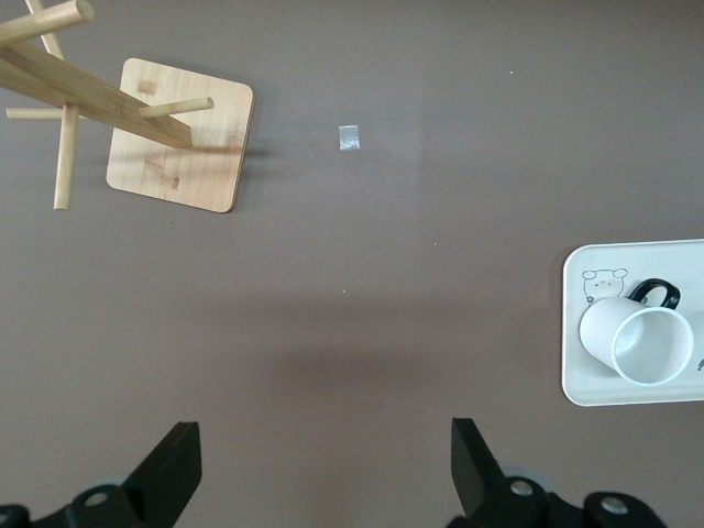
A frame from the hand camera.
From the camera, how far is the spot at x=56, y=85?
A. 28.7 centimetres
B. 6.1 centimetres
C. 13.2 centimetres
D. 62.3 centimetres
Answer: A.
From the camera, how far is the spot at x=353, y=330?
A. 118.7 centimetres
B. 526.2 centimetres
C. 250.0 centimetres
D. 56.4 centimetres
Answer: D.
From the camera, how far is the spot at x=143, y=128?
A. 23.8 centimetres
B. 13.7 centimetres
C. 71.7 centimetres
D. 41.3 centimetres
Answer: D.
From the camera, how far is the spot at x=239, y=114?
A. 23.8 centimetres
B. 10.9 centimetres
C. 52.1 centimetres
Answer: C.
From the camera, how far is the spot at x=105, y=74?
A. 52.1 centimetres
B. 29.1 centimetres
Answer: A.
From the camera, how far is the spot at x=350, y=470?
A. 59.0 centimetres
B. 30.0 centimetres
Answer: A.
